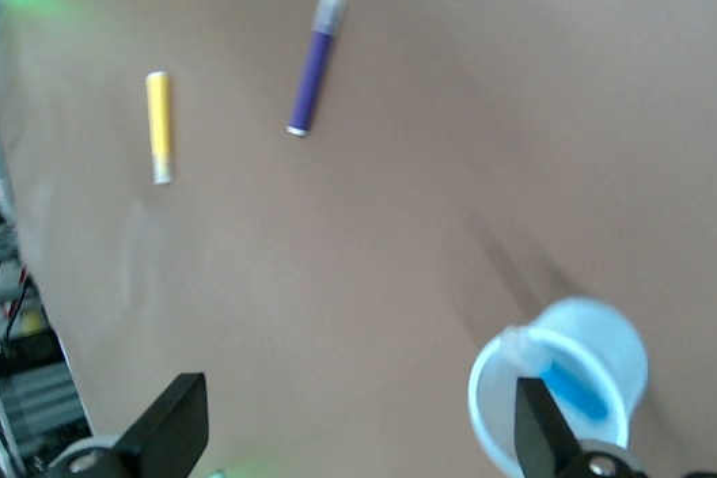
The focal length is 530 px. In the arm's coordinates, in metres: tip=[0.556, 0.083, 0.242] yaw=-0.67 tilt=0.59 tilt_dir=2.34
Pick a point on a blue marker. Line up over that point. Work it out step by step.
Blue marker: at (577, 391)
Spot straight below the gripper: (576, 268)
Gap right in the image ≈ 0.017 m
Gap up in the image ≈ -0.062 m
Image right, in the arm's axes = (cos(yaw), sin(yaw)) = (cos(-0.67), sin(-0.67)) = (0.784, -0.621)
Image up, in the arm's axes = (-sin(yaw), cos(yaw)) = (0.621, 0.784)
Move = gap right × image right + gap up × image up = 0.017 × (0.784, -0.621) + (-0.062) × (0.621, 0.784) = (-0.025, -0.059) m
New position = tip + move = (0.556, 0.083) + (-0.025, -0.059) = (0.531, 0.024) m
Length of the move = √((-0.025)² + (-0.059)²) = 0.064 m
Lined up before the move (within 0.02 m)? 0.064 ≥ 0.02, so no
